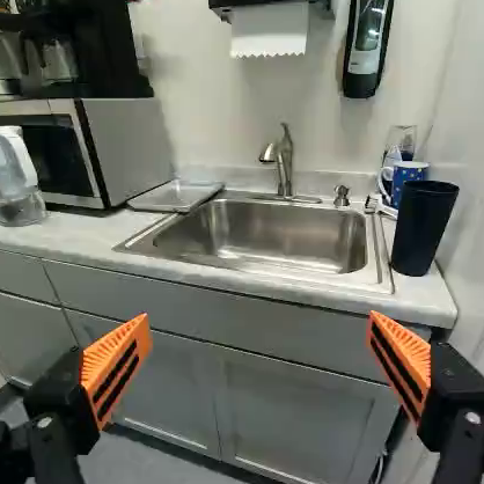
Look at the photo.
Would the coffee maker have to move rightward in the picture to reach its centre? yes
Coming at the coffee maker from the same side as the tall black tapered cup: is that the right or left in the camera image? right
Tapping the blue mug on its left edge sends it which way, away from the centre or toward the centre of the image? away from the centre
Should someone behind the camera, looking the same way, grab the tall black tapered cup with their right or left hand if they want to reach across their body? left
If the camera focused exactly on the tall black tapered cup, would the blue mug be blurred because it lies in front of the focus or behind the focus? behind the focus
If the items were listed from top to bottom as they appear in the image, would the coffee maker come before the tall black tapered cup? yes
